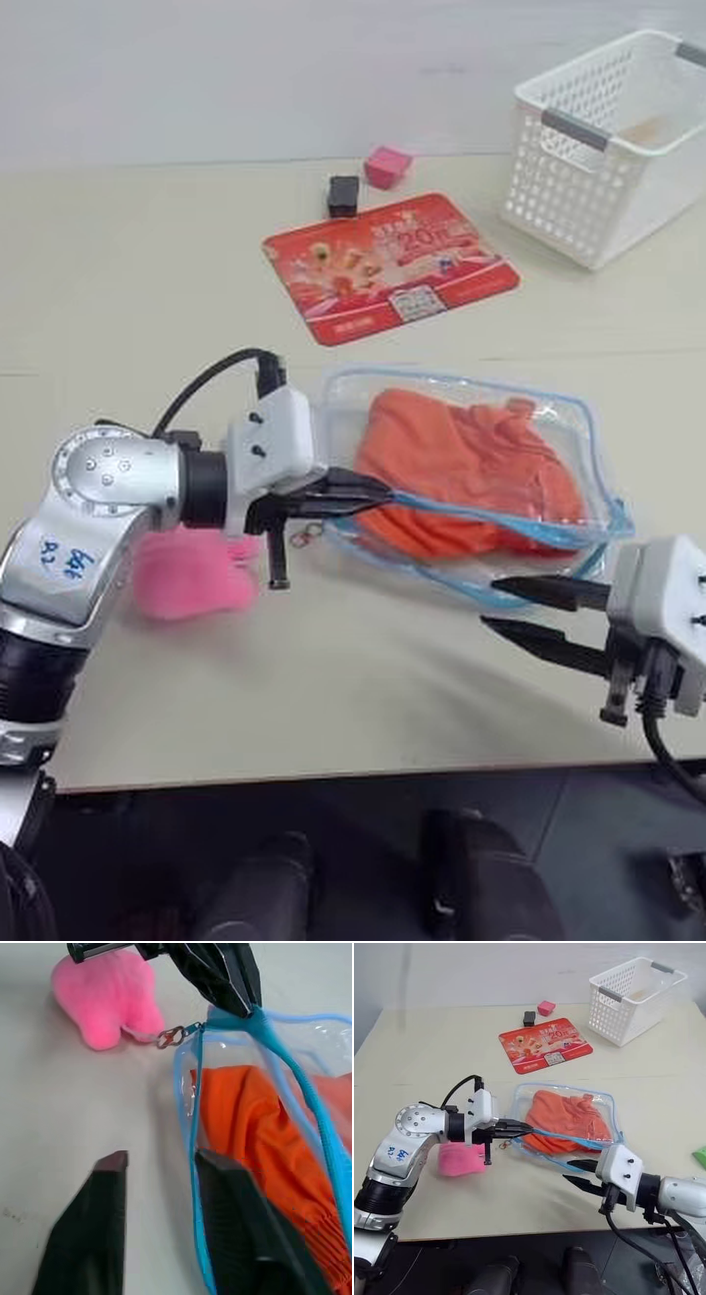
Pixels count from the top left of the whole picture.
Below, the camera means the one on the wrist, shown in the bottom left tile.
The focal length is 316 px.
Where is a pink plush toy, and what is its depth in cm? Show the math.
Position in the image: (109, 995)
Edges: (62, 1008), (154, 990)
Apparent size = sqrt((154 - 62)^2 + (1008 - 990)^2) = 94 px
True size ≈ 7.7 cm
Depth = focal length * true size / apparent size = 316 * 7.7 / 94 = 25.9 cm
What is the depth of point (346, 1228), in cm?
10.6
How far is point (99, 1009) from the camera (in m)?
0.245
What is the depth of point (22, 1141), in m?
0.203
